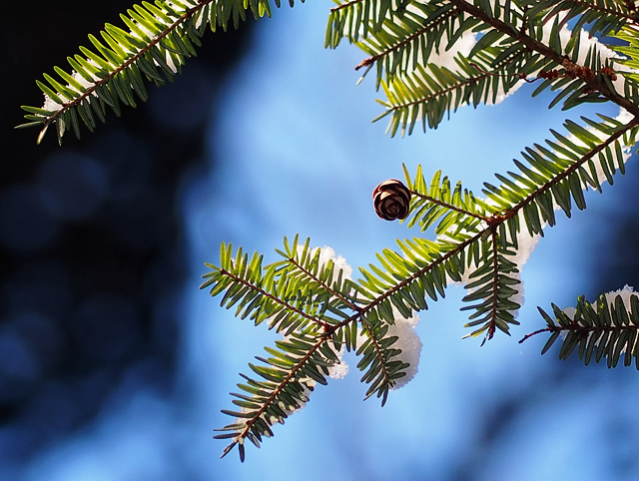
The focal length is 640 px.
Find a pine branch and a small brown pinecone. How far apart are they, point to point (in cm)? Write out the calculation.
Pine branch: pixel (278, 388), depth ≈ 23.8 cm
Small brown pinecone: pixel (391, 200), depth ≈ 22.9 cm
Gap in the image plane ≈ 8.1 cm
Depth gap = 23.8 - 22.9 = 0.9 cm
Total distance = √(gap in the image plane² + depth gap²) = √(8.1² + 0.9²) = 8.1 cm
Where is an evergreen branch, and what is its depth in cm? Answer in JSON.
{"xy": [445, 90], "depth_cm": 23.2}
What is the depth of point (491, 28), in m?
0.207
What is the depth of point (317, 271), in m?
0.242
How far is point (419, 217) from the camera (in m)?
0.245
